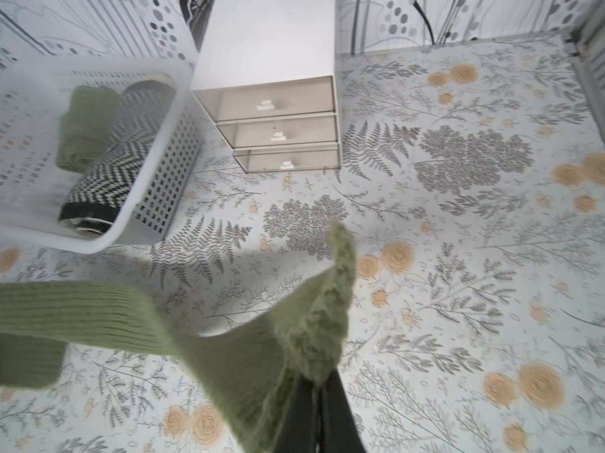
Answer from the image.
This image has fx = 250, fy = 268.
Q: Please tell me the depth of the spot at pixel (315,176) as seen from the camera. Answer in a sentence.
A: The camera is 15 inches from the spot at pixel (315,176).
Q: nearer the camera? the spot at pixel (441,188) or the spot at pixel (102,28)
Tell me briefly.
A: Should be the spot at pixel (441,188).
Q: What's the camera depth reading for the spot at pixel (278,221)? Tell me briefly.
A: Around 14 inches.
Q: Say how far the spot at pixel (259,247) is from the spot at pixel (133,110). Tell me briefly.
A: Estimated: 9 inches.
Q: need distance the spot at pixel (102,28) to the spot at pixel (278,221)
Tell me briefly.
A: Best guess: 19 inches.
Q: Need depth of the spot at pixel (133,110) from the camera. Tell me briefly.
A: About 14 inches from the camera.
Q: Camera distance of the spot at pixel (359,319)? Tell me briefly.
A: Roughly 12 inches.
Q: Let me know the depth of the spot at pixel (259,247). Tell me briefly.
A: 14 inches.
